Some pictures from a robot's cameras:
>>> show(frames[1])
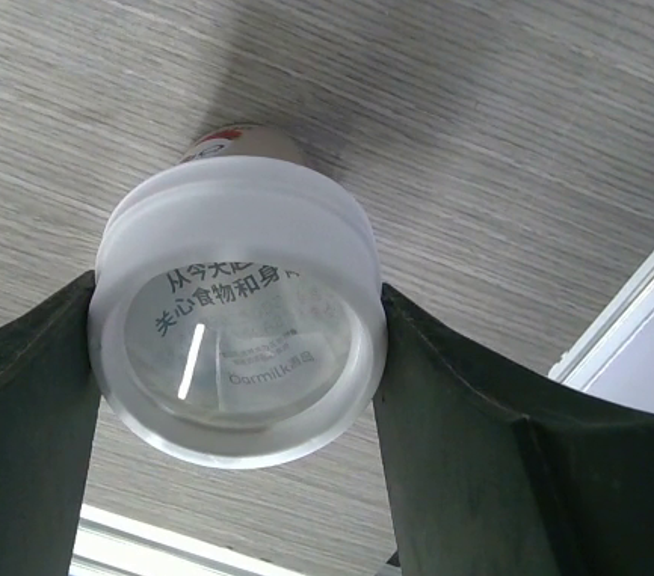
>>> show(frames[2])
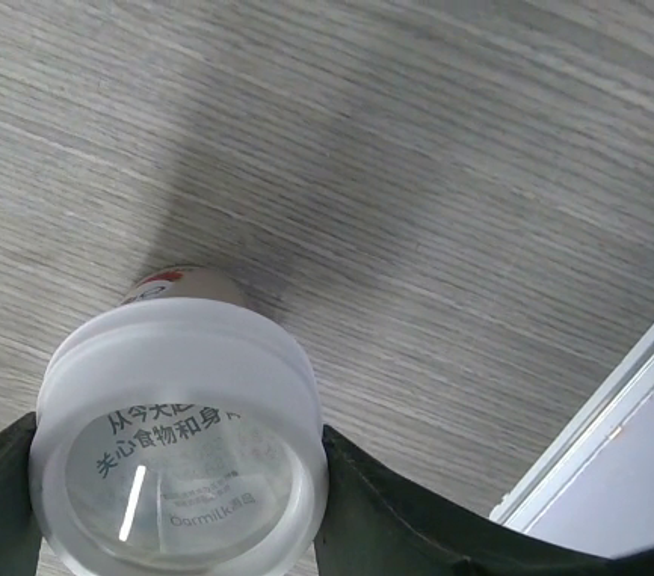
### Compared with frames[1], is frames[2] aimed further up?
Yes

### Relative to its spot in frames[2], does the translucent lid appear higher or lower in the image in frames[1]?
Higher

